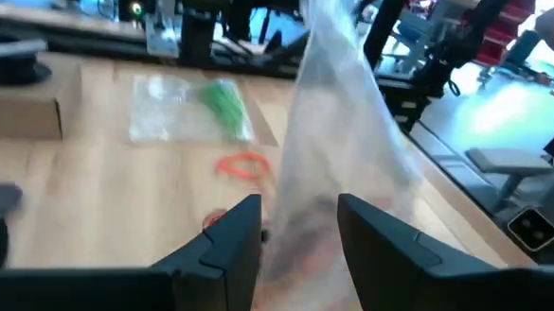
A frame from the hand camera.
Depth reading at point (53,25)? [mm] A rough figure will do. -> 494
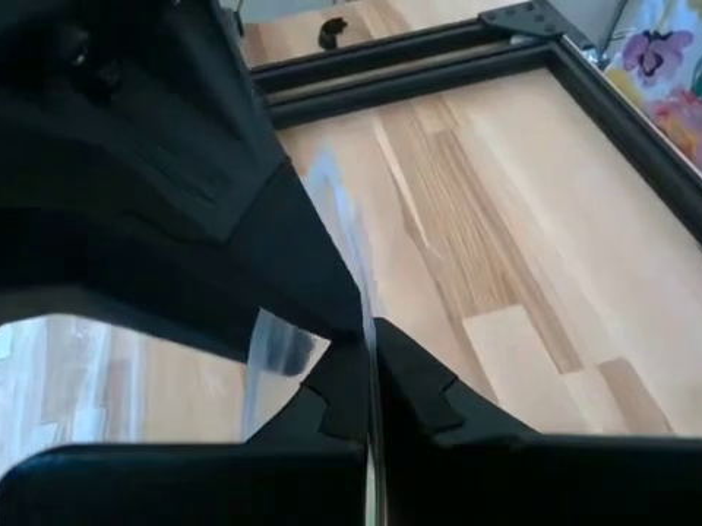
Depth reading at point (91,146)? [mm] A rough figure will do. -> 66
